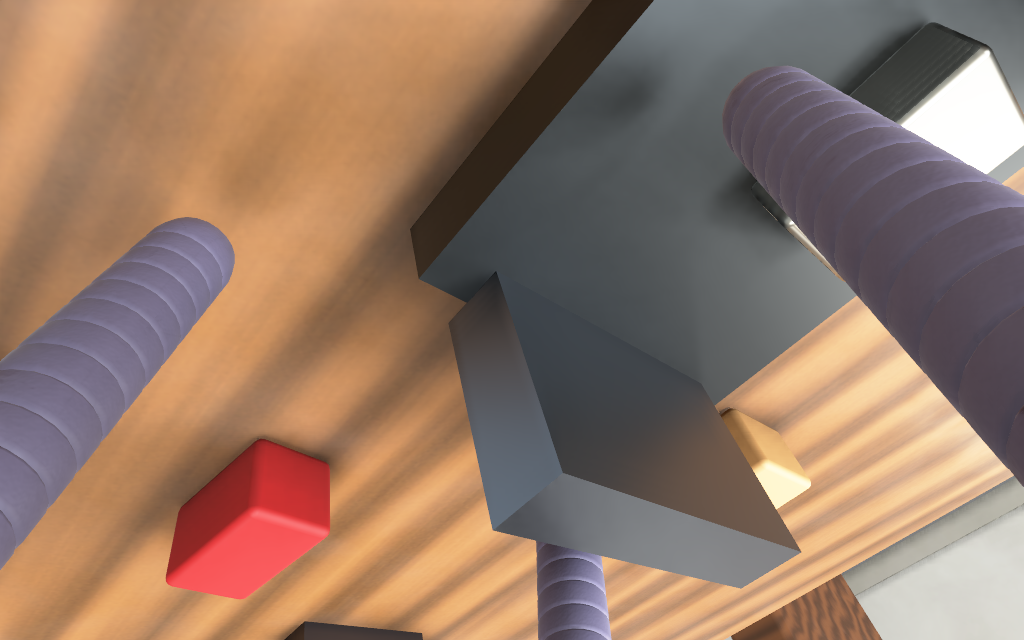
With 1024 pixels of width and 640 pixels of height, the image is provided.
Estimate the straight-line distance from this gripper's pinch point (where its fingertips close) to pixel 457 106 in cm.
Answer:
5.0

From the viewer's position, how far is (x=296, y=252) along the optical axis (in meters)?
0.16

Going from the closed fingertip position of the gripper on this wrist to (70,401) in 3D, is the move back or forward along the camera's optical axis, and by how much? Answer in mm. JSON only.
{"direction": "back", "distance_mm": 59}

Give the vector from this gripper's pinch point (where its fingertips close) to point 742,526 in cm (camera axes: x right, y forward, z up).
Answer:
(5.6, 0.5, -5.1)

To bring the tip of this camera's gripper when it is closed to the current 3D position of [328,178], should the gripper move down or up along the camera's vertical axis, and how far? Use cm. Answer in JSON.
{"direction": "up", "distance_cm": 3.3}

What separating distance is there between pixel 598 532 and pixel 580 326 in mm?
57

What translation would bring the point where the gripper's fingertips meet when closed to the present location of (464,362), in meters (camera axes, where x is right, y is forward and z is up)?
(-0.010, 0.007, -0.012)

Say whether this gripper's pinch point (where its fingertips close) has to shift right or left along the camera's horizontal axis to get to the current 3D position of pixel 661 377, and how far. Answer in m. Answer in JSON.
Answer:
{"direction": "right", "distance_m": 0.046}

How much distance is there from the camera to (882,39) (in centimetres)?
13.4

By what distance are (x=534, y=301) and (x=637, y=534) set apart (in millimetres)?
60

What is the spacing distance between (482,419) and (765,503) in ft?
0.29

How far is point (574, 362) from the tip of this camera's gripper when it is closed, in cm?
2.1

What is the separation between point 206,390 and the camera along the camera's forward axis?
188 mm

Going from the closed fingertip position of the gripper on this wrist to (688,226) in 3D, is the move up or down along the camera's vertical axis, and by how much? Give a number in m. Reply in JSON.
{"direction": "up", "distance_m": 0.022}

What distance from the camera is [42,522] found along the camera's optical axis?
21.1 cm

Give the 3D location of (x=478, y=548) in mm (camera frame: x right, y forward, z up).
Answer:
(-16, 290, -108)

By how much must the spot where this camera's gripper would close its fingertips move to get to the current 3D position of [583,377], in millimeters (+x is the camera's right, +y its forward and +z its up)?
(18, 3, -15)

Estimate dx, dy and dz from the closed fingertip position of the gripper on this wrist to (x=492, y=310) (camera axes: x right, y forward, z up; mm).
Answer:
(-3, 6, 0)

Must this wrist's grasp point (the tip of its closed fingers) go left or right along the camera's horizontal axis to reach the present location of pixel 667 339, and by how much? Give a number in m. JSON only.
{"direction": "right", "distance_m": 0.048}

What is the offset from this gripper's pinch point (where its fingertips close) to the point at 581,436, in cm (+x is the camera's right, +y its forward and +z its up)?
(1.6, -1.7, -2.5)
